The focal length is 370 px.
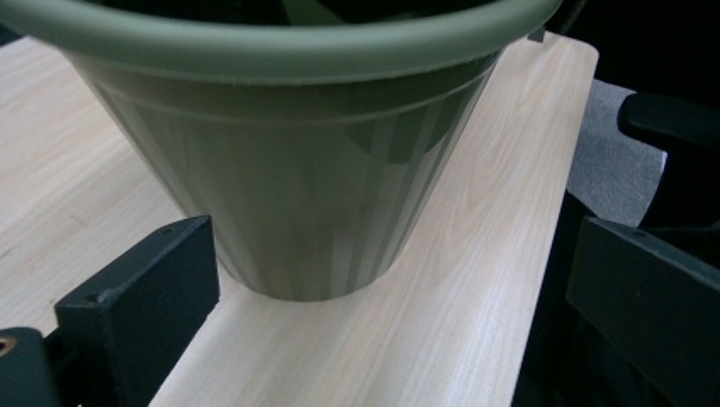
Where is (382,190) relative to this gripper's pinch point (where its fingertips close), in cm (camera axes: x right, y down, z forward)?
(0.0, -1.3, 4.8)

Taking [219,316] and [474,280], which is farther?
[474,280]

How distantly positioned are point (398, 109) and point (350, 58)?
0.037 metres

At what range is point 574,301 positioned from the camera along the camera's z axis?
85 mm

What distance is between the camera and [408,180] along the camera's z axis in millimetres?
166

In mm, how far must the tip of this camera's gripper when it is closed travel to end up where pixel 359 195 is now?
47

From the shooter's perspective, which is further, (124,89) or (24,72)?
(24,72)

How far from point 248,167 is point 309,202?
0.103 feet

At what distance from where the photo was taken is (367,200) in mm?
164

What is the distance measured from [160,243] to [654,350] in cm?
9.5

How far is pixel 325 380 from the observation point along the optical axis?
0.223m

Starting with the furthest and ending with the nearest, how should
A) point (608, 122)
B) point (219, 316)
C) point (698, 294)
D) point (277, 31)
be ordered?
point (608, 122), point (219, 316), point (277, 31), point (698, 294)

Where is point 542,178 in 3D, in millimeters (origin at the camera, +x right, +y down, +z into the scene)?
(168, -23, 338)

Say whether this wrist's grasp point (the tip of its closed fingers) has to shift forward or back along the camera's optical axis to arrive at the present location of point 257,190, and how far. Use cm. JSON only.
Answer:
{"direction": "forward", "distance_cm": 3.3}

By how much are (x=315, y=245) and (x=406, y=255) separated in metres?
0.113

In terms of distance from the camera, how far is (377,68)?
89 mm

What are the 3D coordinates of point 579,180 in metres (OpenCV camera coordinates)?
(0.707, -0.075, 1.179)

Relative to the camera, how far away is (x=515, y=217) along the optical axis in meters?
0.309

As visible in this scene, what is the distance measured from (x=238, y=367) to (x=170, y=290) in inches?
7.18

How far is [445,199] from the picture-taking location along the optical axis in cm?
31.7

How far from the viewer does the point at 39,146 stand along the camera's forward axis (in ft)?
1.062

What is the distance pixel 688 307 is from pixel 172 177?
16.8 cm

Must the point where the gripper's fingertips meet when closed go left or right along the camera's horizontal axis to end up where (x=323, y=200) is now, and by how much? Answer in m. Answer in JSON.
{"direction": "left", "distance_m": 0.025}

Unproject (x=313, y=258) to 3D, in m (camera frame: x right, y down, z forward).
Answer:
(-0.025, 0.030, 0.199)

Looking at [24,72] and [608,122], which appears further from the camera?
[608,122]

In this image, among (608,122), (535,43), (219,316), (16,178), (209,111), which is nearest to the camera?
(209,111)

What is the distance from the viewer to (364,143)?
0.131 meters
